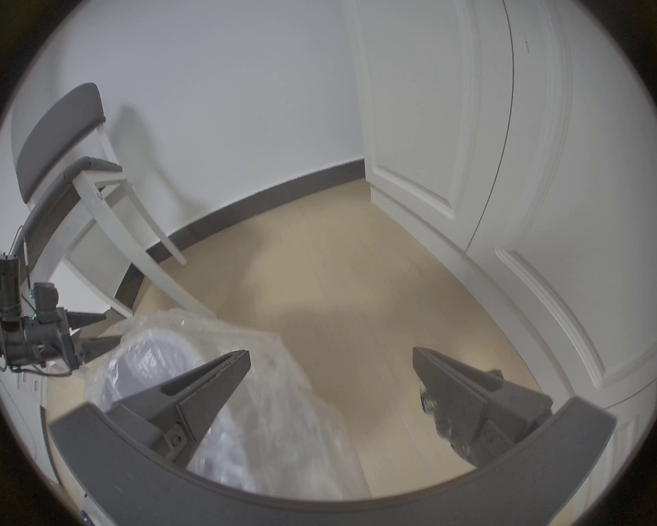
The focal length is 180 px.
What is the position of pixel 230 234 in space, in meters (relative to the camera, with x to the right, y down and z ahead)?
(-0.397, -0.120, 0.655)

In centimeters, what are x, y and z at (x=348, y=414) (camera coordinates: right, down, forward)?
(3.2, 24.4, 23.0)

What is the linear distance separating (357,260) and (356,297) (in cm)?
10.9

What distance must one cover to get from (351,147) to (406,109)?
427mm

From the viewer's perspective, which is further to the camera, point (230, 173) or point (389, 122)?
point (230, 173)

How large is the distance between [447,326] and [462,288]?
10.7 cm

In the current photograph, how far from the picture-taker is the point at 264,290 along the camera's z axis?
43.2cm

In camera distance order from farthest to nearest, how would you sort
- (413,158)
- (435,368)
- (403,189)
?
(403,189), (413,158), (435,368)

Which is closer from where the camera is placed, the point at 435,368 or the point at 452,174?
the point at 435,368

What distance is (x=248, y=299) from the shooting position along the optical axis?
42.2cm

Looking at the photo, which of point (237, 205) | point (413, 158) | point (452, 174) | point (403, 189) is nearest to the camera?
point (452, 174)

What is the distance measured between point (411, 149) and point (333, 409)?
51.3 centimetres

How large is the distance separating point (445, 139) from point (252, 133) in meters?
0.581

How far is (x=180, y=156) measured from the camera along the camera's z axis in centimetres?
43.6

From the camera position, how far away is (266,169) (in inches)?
23.51

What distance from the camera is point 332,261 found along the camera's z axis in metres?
0.461

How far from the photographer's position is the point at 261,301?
41.0 cm

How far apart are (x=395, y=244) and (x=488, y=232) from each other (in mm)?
251

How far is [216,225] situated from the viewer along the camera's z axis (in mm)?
657

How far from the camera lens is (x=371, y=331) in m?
0.322

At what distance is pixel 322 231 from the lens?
0.550 meters

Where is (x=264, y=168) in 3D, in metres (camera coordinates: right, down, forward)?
(-0.241, -0.355, 0.593)

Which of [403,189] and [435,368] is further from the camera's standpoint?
[403,189]
